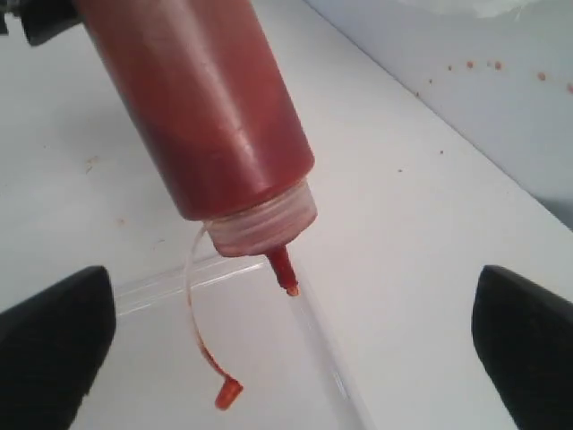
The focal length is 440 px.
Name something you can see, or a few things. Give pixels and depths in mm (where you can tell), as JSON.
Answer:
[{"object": "bottle", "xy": [210, 134]}, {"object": "thin curved tether", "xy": [190, 305], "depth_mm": 332}, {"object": "nozzle", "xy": [284, 270]}, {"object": "tray", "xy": [269, 367], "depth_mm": 312}]

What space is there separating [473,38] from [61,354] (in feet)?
1.321

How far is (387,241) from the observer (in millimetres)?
382

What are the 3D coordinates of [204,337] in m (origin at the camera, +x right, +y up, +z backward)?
(-0.059, -0.102, -0.321)

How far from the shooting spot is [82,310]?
10.5cm

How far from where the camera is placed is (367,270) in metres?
0.365

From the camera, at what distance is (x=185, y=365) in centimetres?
30.9

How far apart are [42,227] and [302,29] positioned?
369 mm

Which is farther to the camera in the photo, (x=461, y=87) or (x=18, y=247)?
(x=461, y=87)

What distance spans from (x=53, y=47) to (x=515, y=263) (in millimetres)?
516

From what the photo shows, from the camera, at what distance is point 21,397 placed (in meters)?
0.083

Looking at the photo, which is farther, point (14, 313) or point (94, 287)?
point (94, 287)

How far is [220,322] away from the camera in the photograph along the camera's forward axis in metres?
0.328

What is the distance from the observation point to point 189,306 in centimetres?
33.2

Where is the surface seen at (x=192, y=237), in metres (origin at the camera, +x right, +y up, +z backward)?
(-0.079, -0.035, -0.373)

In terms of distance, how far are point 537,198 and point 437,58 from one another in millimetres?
164

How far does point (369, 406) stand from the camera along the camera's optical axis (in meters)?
0.304
